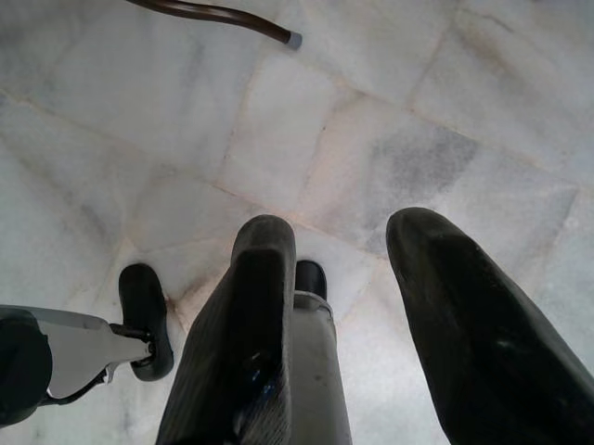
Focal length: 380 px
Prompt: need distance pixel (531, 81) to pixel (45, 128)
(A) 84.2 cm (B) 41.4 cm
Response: (A)

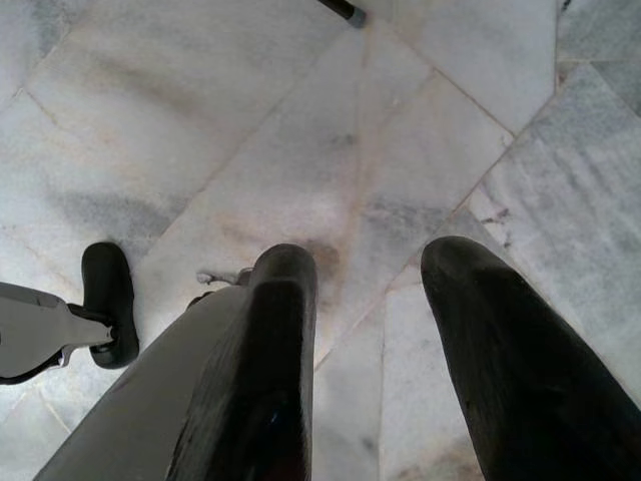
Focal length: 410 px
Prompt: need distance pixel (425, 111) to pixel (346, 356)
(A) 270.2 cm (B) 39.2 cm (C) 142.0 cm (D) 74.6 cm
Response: (B)

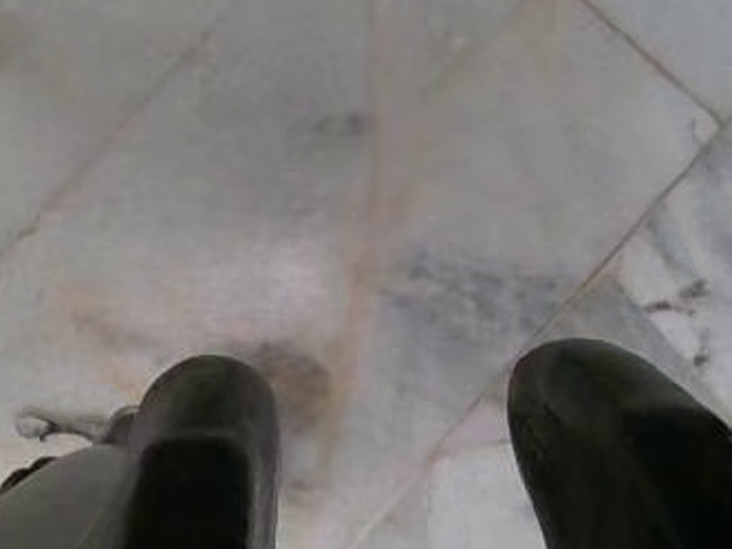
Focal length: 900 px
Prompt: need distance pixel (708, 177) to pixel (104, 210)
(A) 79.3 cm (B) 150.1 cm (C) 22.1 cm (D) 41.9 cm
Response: (D)

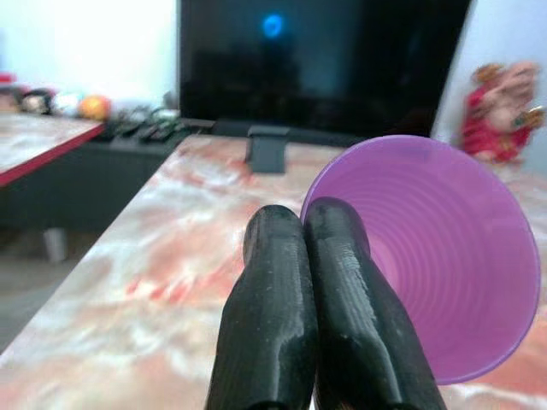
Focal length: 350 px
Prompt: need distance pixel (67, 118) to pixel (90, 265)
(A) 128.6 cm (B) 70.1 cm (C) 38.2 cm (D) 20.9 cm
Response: (A)

